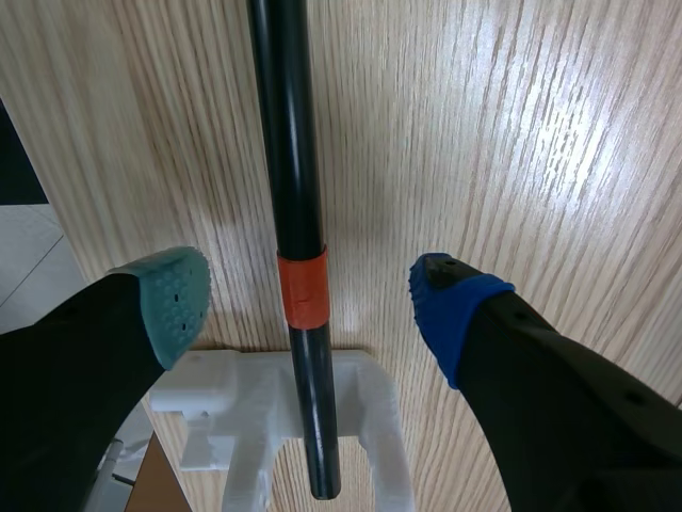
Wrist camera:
**Question:** Quick one: depth of the white plastic cradle at (x=214, y=410)? (Unit: centimeters)
**Answer:** 14 cm

**Question:** Find the distance between the point at (x=488, y=251) and the point at (x=229, y=118). (Unit: centimeters)
**Answer:** 9 cm

**Question:** How distant is the point at (x=400, y=341) from the white plastic cradle at (x=214, y=410)? (Unit: centimeters)
**Answer:** 7 cm

**Question:** The point at (x=431, y=234) is how far from the camera? (Unit: centimeters)
**Answer:** 13 cm

**Question:** Estimate the distance between the camera and the point at (x=662, y=186). (Unit: centimeters)
**Answer:** 12 cm

